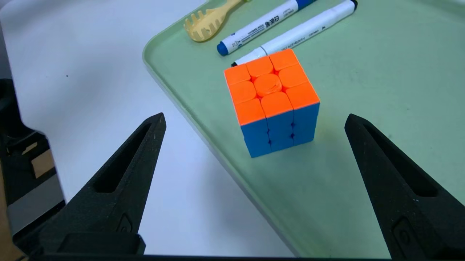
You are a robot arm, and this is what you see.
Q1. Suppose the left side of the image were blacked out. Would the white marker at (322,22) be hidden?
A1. no

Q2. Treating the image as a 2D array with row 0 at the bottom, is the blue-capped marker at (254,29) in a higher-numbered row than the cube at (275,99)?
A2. yes

